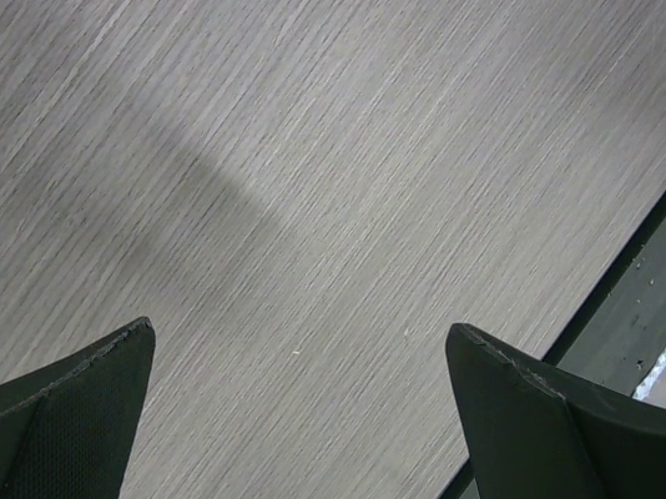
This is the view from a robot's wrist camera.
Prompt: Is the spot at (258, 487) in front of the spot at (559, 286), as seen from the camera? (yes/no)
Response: yes

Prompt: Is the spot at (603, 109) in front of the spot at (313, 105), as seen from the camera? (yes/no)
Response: no

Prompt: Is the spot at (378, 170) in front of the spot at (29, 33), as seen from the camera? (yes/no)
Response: no

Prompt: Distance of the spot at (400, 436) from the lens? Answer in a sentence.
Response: Relative to the camera, the spot at (400, 436) sits at a depth of 30.9 cm.

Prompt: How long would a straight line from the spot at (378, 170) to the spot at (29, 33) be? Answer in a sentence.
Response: The spot at (29, 33) lies at a distance from the spot at (378, 170) of about 15.7 cm.

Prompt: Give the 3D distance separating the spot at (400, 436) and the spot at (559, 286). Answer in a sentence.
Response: Measured point to point, the spot at (400, 436) and the spot at (559, 286) are 14.9 cm apart.

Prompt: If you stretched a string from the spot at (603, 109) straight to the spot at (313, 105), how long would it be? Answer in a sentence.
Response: From the spot at (603, 109) to the spot at (313, 105) it is 19.9 cm.

